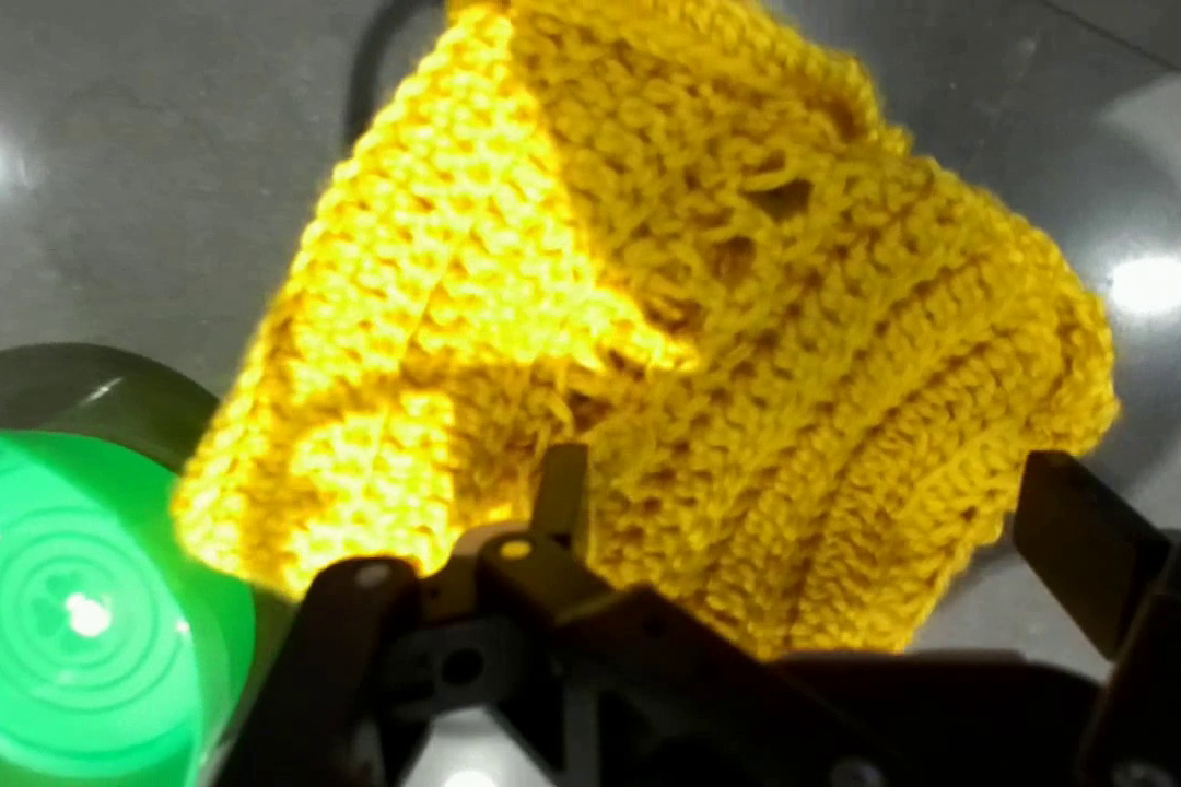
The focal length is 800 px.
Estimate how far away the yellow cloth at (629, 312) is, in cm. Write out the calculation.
Actual span ≈ 18.1 cm
Opposite edges: (290, 270), (1114, 374)
Span in the image = √((1114 - 290)² + (374 - 270)²) = 831 px
Depth = focal length × actual span / span in the image = 800 × 18.1 / 831 = 17.4 cm
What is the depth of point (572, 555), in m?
0.115
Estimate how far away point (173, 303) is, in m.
0.209
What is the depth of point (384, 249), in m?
0.160
